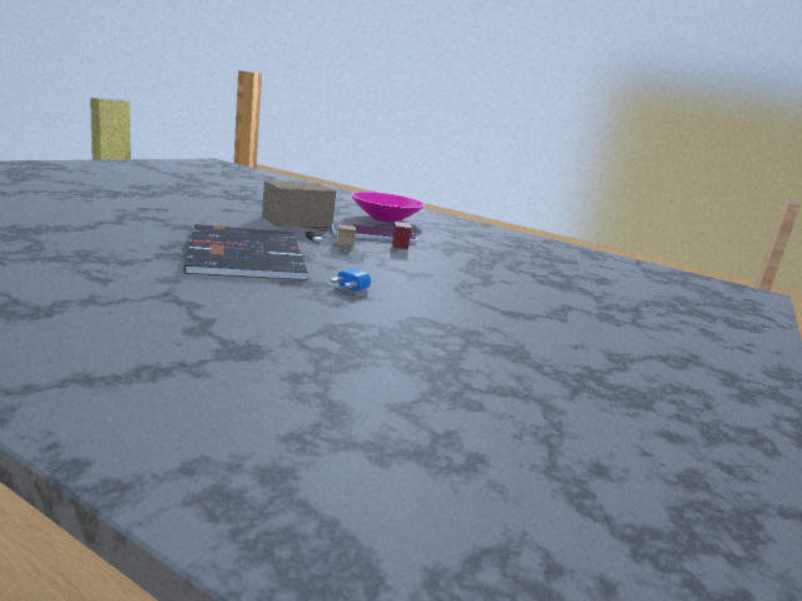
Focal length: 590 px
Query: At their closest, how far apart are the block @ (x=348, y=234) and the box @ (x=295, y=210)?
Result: 0.095 meters
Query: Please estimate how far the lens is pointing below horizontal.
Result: 19°
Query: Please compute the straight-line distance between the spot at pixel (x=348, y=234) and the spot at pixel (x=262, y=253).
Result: 0.175 meters
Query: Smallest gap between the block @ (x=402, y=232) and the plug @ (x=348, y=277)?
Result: 0.223 meters
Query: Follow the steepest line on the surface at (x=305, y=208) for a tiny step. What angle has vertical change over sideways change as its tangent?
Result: 90°
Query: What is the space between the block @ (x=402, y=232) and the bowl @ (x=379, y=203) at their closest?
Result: 0.122 meters
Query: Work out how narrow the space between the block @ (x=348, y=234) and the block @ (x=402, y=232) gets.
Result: 0.065 meters
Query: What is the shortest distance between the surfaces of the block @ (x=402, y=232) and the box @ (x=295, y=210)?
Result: 0.121 meters
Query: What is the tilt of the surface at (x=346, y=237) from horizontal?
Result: 90°
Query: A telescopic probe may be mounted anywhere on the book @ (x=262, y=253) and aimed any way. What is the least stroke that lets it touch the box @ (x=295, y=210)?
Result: 0.070 meters
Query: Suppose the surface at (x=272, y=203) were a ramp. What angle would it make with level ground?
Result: 90°
